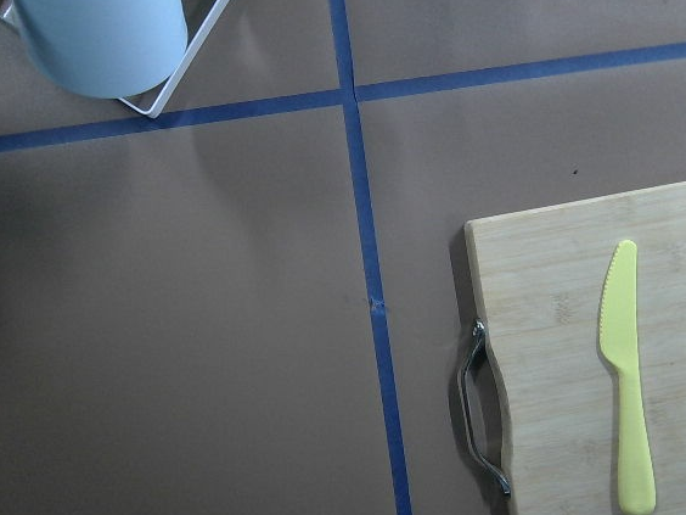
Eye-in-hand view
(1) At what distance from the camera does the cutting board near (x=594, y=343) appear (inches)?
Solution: approximately 13.8 in
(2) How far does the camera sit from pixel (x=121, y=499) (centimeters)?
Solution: approximately 35.6 cm
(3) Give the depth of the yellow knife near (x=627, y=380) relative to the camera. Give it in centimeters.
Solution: approximately 35.0 cm
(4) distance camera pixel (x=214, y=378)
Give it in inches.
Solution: approximately 14.1 in
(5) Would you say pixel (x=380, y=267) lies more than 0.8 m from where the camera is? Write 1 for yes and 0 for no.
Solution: 0
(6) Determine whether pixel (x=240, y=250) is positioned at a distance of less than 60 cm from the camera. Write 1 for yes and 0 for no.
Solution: 1
